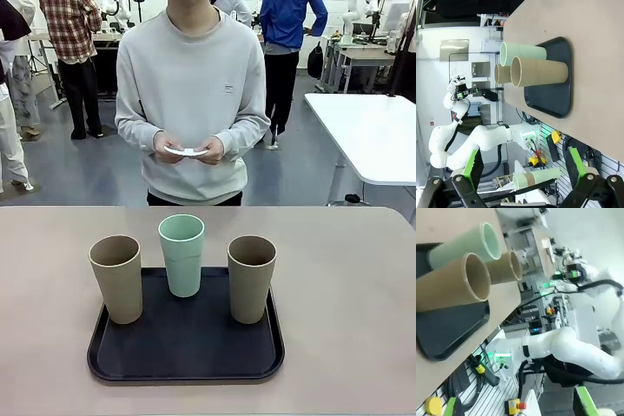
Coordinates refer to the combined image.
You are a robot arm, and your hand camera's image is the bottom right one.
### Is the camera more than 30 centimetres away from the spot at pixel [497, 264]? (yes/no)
Yes.

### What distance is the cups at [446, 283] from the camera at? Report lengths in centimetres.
32.0 centimetres.

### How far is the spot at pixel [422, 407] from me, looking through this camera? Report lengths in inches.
19.9 inches.

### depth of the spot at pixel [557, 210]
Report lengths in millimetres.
4509 millimetres.

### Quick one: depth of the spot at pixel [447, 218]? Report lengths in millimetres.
558 millimetres.

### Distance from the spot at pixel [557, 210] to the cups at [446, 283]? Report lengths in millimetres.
4919 millimetres.

